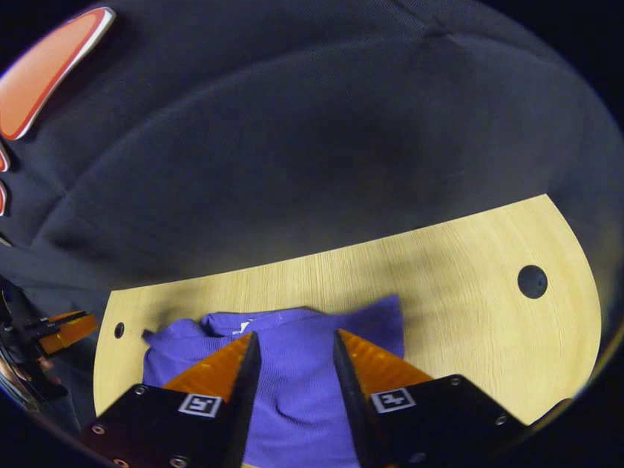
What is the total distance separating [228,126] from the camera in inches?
5.56

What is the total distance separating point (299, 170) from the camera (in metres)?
0.20

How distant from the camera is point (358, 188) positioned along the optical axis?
234 millimetres

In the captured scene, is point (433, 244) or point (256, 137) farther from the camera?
point (433, 244)

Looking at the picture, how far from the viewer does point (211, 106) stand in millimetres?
123

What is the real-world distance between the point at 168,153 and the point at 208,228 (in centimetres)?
13.6

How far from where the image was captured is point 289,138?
16.3 centimetres

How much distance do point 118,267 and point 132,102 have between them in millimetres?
394

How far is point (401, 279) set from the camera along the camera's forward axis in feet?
1.07

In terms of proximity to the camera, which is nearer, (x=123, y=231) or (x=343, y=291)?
(x=123, y=231)

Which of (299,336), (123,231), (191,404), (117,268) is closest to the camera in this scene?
(191,404)

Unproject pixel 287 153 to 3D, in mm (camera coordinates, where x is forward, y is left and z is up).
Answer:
(176, 18, 72)

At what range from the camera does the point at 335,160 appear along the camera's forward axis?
193mm

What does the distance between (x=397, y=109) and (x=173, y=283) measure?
0.55 metres

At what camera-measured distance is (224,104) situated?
12.4 cm

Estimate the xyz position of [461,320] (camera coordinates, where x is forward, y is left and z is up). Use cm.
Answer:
(25.3, -20.3, -12.6)

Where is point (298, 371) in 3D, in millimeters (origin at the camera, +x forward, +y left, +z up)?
(268, 13, -206)

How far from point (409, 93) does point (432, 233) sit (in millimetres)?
278

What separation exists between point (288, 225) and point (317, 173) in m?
0.10

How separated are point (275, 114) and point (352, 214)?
17.4cm

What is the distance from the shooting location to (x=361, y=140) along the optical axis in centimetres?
17.3

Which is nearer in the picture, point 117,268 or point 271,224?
point 271,224

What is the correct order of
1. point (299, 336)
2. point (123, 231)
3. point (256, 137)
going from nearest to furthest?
point (256, 137) < point (123, 231) < point (299, 336)
